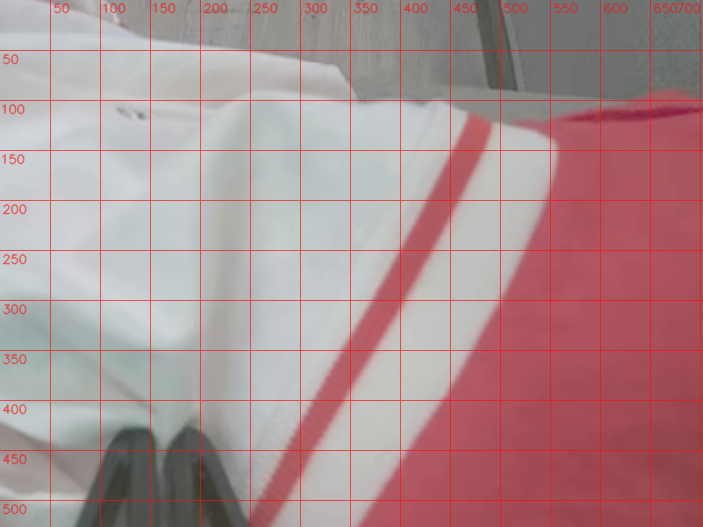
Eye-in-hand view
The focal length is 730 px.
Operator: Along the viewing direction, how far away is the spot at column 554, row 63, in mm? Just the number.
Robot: 635
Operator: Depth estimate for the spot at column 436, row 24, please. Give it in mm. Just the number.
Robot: 1069
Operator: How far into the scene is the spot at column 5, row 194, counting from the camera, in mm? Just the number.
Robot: 110
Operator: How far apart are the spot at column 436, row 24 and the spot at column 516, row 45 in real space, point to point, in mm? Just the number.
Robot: 376
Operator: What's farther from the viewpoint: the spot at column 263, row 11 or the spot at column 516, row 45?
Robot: spot at column 263, row 11
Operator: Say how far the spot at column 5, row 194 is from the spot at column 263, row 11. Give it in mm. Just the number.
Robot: 974
